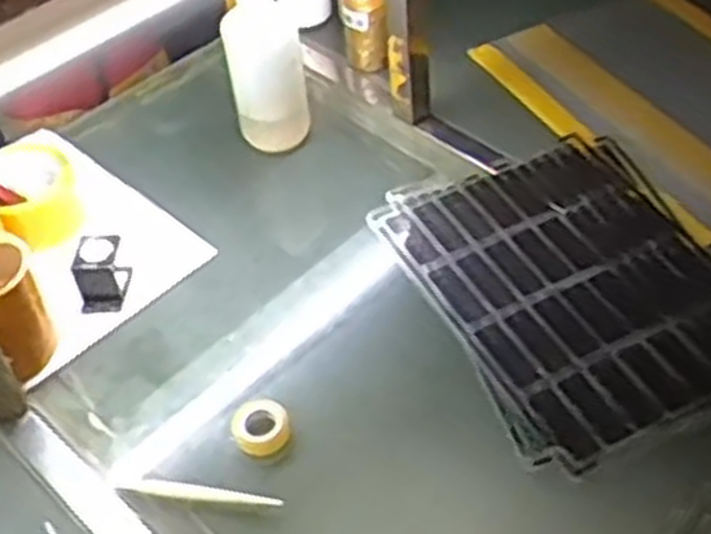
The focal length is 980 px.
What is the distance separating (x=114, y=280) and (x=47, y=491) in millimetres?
202

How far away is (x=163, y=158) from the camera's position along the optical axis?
1043mm

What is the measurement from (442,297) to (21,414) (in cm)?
36.9

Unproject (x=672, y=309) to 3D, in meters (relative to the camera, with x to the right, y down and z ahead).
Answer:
(0.281, 0.037, 0.863)

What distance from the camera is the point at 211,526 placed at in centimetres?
73.9

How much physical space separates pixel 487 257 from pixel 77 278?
37.3 cm

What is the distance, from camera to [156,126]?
1.04 m

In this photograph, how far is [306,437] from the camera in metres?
0.79

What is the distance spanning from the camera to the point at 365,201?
1.02m

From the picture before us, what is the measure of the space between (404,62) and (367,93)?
0.507ft

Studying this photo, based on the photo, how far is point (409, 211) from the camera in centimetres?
97.5

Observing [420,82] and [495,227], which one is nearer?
[495,227]

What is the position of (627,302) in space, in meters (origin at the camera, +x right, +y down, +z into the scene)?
(0.243, 0.032, 0.870)

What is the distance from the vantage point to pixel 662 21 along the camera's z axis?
1.13 metres

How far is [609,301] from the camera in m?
0.87

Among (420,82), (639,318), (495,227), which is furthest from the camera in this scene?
(420,82)

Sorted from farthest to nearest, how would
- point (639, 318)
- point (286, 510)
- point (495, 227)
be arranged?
point (495, 227), point (639, 318), point (286, 510)

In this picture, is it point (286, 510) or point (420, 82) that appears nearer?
point (286, 510)

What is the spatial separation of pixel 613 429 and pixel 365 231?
313mm

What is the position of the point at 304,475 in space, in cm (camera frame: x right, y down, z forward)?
(-3.9, 15.9, 75.8)

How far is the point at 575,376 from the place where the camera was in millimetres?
812

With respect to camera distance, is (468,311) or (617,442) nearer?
(617,442)

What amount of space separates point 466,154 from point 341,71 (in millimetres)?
233
